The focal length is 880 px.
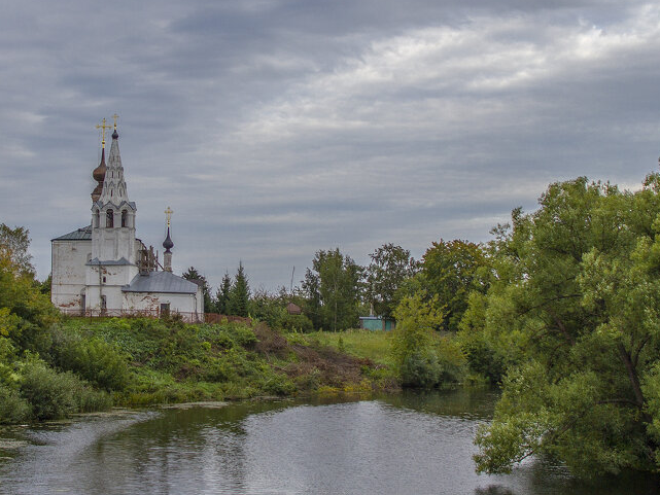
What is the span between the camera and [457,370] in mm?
79223

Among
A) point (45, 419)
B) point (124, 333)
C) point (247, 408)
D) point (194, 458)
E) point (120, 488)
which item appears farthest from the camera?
point (124, 333)

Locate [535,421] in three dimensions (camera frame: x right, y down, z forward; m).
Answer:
(6.13, 5.21, 27.68)

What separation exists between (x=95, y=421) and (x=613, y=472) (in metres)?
24.9

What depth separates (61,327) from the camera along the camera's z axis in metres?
55.0

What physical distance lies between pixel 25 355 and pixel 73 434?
1189 centimetres

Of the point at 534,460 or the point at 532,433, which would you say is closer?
the point at 532,433

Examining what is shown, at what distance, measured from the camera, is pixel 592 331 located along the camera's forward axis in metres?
30.7

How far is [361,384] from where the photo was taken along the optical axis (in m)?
71.8

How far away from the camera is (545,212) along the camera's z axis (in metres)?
31.8

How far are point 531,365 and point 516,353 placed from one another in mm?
7349

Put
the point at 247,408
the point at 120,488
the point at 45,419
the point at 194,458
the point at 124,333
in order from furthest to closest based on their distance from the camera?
the point at 124,333
the point at 247,408
the point at 45,419
the point at 194,458
the point at 120,488

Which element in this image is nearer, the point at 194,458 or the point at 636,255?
the point at 636,255

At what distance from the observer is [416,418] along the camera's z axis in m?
50.6

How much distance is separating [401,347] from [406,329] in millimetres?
1890

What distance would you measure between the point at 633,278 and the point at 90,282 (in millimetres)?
59263

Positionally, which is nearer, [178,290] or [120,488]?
[120,488]

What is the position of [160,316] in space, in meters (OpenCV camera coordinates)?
(-14.36, 5.84, 73.76)

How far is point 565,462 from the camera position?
29.4 meters

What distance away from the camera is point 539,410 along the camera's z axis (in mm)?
28812

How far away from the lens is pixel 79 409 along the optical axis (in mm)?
48028

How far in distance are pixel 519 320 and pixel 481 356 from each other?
170 ft

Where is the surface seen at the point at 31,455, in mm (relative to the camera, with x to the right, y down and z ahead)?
(-11079, 7732, 32201)
